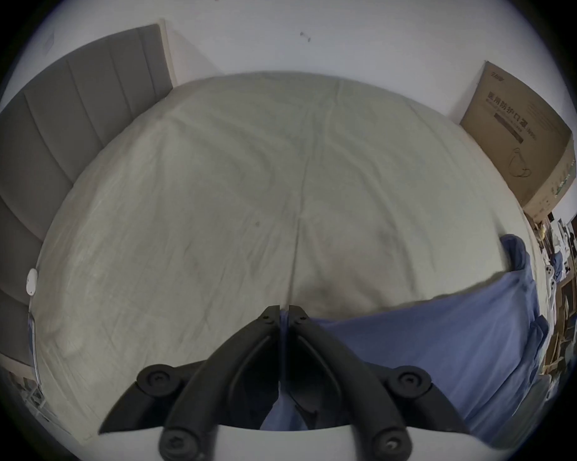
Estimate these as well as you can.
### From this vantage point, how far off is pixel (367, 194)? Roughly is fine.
188mm.

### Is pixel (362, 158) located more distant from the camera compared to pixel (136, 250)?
Yes

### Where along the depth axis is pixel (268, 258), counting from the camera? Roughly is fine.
Maybe 146mm.

